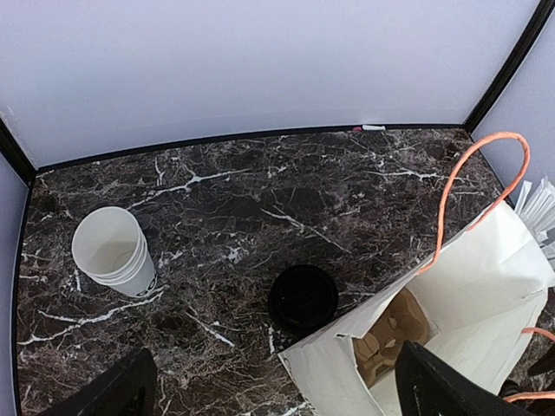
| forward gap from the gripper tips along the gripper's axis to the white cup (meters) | 0.21 |
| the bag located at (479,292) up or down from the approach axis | down |
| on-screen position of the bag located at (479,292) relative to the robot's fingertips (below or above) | above |
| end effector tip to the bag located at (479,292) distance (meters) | 0.30 |
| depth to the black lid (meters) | 0.39 |
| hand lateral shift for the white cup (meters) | left 0.20 |
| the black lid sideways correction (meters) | right 0.04 |
